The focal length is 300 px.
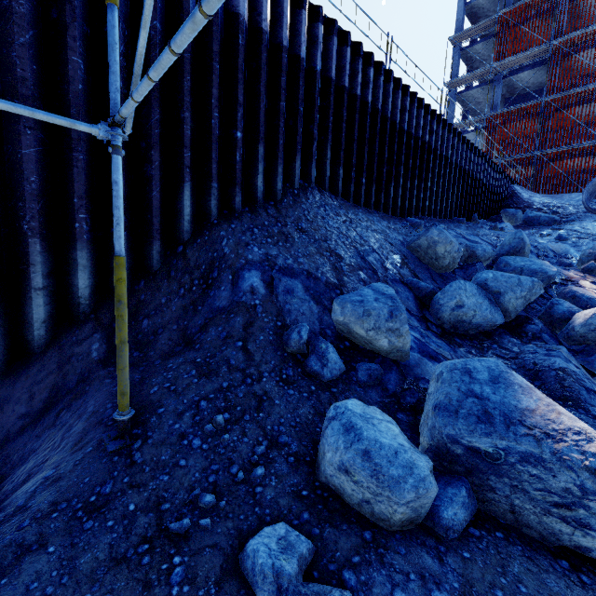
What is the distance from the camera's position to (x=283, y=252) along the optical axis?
5.35m

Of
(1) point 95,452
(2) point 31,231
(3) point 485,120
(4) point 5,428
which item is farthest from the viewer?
(3) point 485,120

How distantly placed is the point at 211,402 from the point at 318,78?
7.18m

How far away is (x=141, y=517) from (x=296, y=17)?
8566mm

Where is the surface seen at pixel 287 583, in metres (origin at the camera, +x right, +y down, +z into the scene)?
(-0.06, 1.53, 1.60)

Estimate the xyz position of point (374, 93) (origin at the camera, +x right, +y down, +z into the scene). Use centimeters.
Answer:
(214, -569, 830)

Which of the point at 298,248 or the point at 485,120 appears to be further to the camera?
the point at 485,120

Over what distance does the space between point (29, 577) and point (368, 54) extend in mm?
10728

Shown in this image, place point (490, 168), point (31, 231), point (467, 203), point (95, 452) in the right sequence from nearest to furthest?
point (95, 452)
point (31, 231)
point (467, 203)
point (490, 168)

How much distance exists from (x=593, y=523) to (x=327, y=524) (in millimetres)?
1618

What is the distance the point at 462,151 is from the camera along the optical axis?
12680mm

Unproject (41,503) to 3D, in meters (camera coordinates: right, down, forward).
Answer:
(-2.01, 1.61, 2.34)

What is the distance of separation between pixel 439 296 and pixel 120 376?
16.7 feet

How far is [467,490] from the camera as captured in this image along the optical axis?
2156 mm

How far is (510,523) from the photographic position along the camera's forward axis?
2111 millimetres

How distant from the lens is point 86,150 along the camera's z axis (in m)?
4.12

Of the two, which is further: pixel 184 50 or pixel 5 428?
pixel 184 50

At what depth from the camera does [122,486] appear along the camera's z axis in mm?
2412

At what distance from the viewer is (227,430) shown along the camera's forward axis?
114 inches

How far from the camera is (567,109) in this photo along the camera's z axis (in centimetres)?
2231

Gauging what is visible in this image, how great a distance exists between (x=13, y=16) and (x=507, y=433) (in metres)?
6.50

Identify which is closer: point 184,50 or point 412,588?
point 412,588

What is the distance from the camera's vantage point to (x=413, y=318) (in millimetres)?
5227
